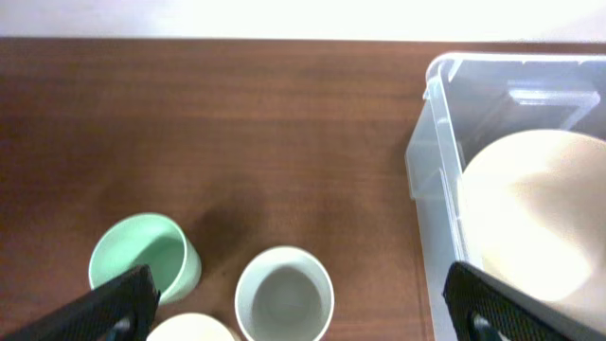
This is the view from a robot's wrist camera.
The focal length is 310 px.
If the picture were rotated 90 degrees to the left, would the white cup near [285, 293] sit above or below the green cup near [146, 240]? above
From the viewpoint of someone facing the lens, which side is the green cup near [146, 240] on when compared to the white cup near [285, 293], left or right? right
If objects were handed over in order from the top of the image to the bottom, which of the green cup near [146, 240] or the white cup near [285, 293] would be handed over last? the white cup
